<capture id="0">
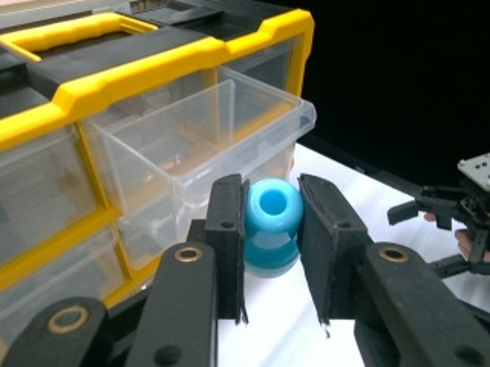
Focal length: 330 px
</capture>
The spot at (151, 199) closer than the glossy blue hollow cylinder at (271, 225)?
No
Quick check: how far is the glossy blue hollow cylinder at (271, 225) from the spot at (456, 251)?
0.520 m
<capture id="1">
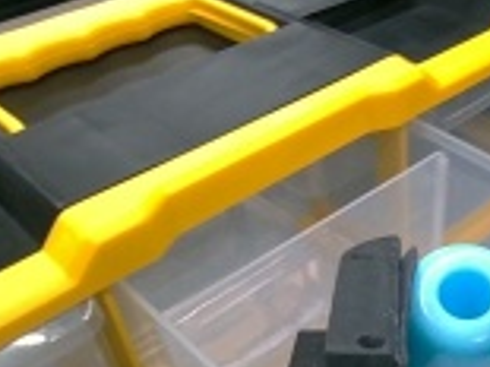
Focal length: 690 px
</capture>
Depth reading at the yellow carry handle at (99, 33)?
0.308 m
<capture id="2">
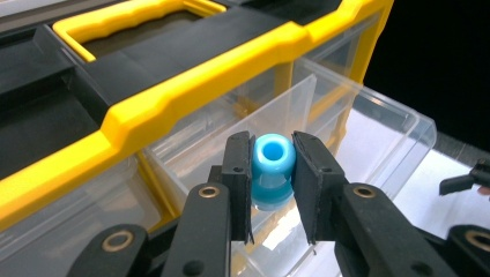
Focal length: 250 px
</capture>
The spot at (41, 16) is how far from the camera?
0.942 m
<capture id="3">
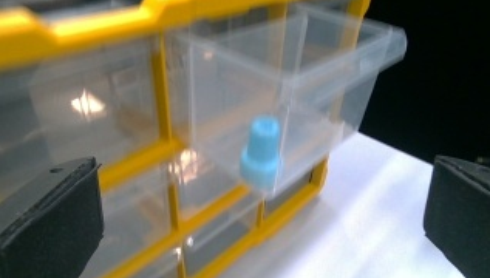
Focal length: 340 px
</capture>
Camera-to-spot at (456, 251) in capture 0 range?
0.503 m
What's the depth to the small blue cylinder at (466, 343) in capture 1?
0.088 m
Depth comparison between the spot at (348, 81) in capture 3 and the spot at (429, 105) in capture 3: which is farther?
The spot at (429, 105) in capture 3
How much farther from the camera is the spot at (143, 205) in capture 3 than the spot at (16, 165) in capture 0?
0.063 m
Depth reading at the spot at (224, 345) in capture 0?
0.389 m
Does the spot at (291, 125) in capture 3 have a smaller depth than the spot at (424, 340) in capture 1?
No
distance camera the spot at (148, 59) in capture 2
0.142 m
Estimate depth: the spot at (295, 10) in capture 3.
0.267 m
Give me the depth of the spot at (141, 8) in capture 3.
0.185 m
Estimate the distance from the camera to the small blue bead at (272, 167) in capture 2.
0.094 m
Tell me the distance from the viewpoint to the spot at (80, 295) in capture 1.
0.188 m
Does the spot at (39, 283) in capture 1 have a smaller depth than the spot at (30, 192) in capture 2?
No
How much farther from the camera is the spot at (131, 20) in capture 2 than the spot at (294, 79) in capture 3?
0.055 m
